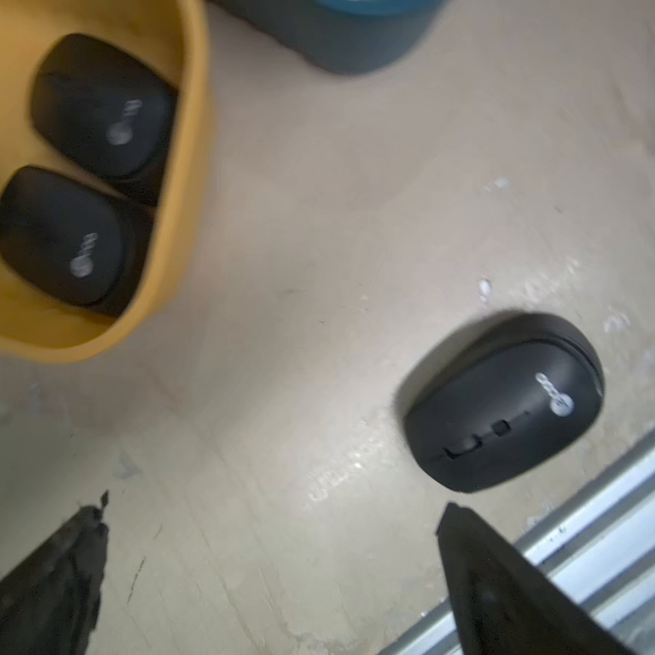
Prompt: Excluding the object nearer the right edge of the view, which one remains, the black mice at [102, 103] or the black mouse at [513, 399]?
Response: The black mice

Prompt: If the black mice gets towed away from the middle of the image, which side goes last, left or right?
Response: Right

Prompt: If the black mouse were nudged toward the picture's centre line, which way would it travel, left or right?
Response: Left

